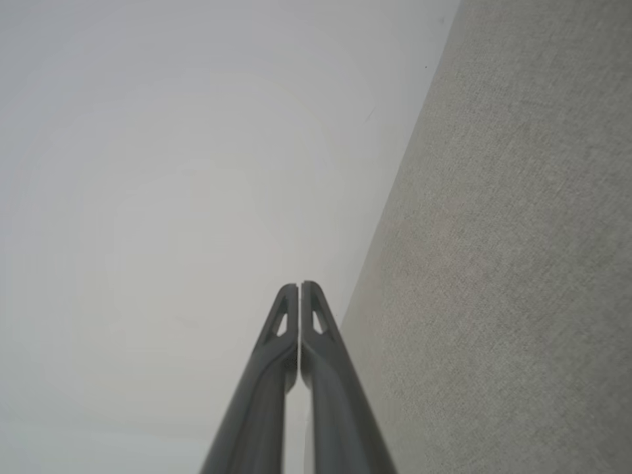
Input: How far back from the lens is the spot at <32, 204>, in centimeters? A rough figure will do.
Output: 51
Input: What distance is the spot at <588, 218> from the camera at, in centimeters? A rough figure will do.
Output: 15
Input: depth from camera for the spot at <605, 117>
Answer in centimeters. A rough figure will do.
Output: 15
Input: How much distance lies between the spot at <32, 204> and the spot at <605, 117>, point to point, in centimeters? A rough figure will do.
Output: 71
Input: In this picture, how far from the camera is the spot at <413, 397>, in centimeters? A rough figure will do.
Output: 25
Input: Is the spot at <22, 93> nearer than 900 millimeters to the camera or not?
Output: yes
